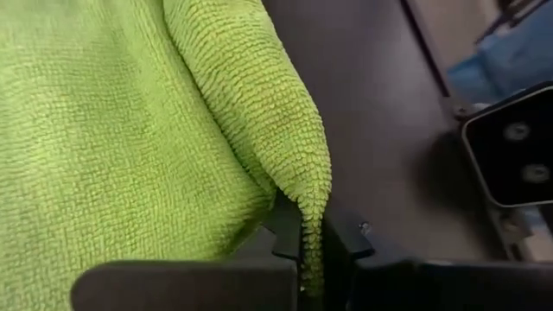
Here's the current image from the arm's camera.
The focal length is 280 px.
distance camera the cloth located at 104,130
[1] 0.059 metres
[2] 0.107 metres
2
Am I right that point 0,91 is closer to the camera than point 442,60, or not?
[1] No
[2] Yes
2
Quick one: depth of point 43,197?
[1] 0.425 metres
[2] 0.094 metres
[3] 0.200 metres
2
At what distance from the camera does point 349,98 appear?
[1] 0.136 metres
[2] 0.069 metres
1
